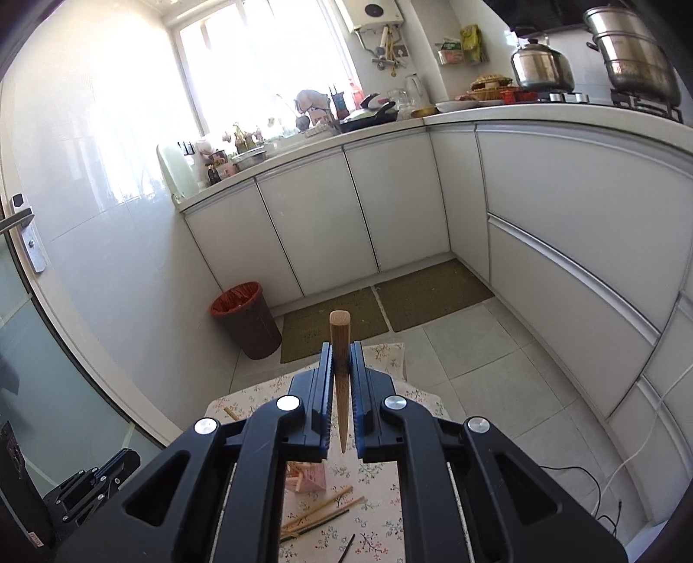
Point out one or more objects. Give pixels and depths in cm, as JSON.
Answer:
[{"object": "small pink box", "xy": [306, 477], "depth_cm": 34.9}]

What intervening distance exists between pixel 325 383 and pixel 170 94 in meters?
1.802

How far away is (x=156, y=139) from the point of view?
89.8 centimetres

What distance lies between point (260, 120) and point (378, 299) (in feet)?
4.416

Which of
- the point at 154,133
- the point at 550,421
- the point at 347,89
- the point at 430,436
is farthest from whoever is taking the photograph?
the point at 347,89

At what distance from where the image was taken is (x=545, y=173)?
460 mm

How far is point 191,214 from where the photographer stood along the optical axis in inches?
42.39

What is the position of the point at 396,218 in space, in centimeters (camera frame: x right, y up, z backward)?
(25.8, 31.6, -120.4)

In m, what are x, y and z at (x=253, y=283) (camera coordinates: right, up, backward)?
(-0.410, 0.010, -1.199)

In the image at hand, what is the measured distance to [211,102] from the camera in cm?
133.2

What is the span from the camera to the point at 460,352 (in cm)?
87.4

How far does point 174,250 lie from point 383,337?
95.2 centimetres

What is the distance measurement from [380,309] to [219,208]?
34.70 inches

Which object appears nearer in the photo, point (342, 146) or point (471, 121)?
point (471, 121)

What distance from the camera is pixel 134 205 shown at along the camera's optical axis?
73.7 centimetres

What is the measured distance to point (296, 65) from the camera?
1.286 m

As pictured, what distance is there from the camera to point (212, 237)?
1.147 meters

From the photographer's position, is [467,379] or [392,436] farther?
[467,379]
